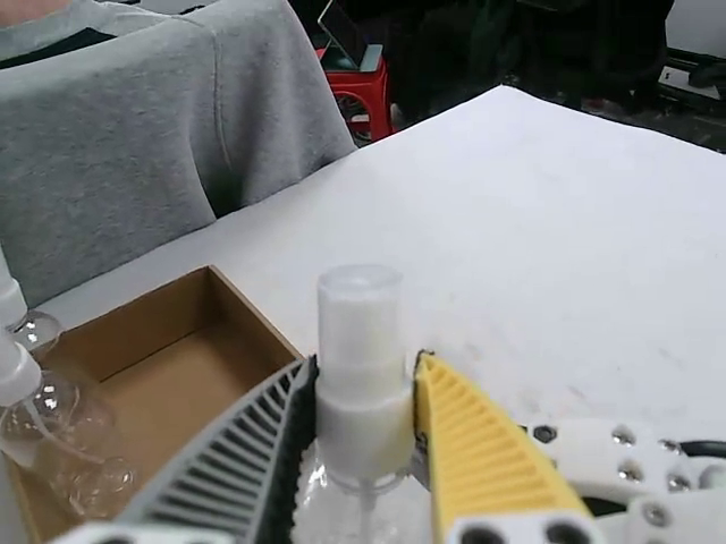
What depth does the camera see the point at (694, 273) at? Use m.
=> ~0.438 metres
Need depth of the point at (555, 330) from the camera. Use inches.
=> ~16.1 inches
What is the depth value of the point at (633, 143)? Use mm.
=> ~588 millimetres
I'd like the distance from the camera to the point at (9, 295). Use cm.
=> ~28.3 centimetres
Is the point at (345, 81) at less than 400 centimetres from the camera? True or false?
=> true
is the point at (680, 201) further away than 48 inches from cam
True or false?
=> false
